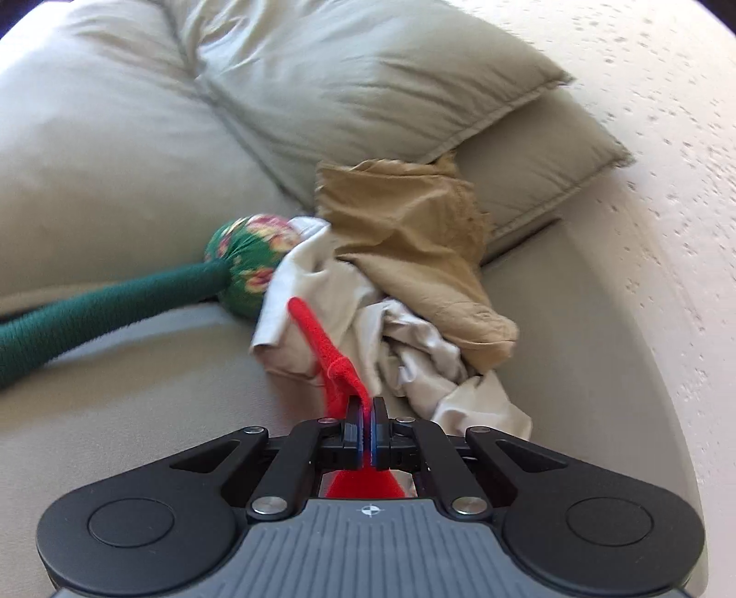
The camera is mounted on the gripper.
depth of the point at x=117, y=209
A rough figure will do.
18 cm
Can you tell me whether the point at x=155, y=572 or the point at x=612, y=264 is closer to the camera?
The point at x=155, y=572
Which of the point at x=653, y=332 or the point at x=468, y=132 is the shorter distance from the camera?
The point at x=468, y=132
How far apart, point to point, are the point at x=653, y=332 and the point at x=609, y=356? A rough figure will do.
16 cm
Work out how far the point at x=609, y=356 is from the camera's viewpoint. A rough figure will do.
42 cm
So is the point at x=493, y=173 further from the camera than 60 cm, would you say? Write 1 for yes and 0 for no.
0
For the log: distance between the point at x=117, y=209 and the point at x=612, y=264? A rough figure will do.
69 cm
